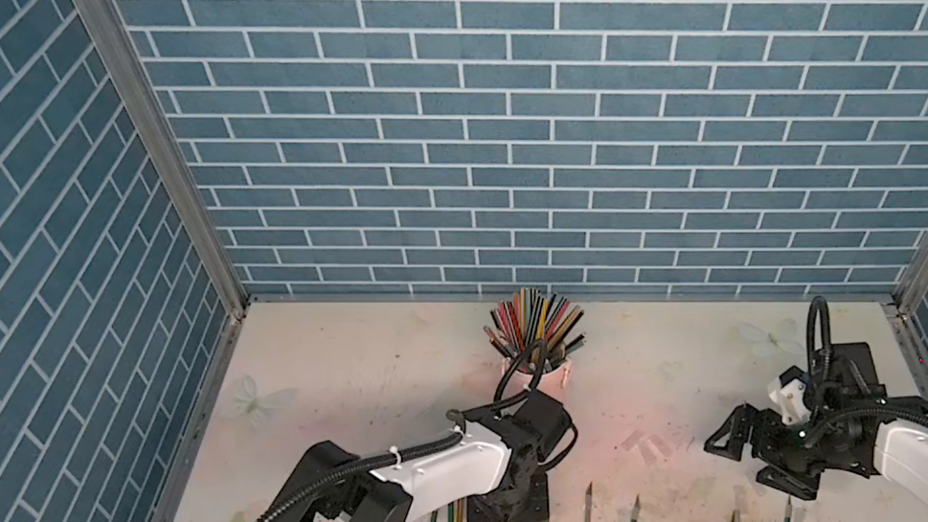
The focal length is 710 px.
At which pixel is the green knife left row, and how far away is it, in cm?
(637, 505), 98.3 cm
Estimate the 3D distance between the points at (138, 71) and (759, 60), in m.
0.825
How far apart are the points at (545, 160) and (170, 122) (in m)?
0.540
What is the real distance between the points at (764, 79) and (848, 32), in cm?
11.4
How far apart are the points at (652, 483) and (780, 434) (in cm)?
24.4
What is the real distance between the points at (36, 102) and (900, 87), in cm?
108.0
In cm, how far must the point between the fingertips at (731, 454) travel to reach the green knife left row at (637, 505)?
15.2
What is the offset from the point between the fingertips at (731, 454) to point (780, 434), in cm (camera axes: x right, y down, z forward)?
2.9, -3.7, -10.4
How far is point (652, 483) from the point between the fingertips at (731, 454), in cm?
13.7
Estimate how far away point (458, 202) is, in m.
1.116
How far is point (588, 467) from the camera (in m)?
1.019
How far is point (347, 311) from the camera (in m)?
1.232
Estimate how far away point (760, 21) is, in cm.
90.1
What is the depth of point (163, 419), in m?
1.058
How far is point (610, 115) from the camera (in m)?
1.001
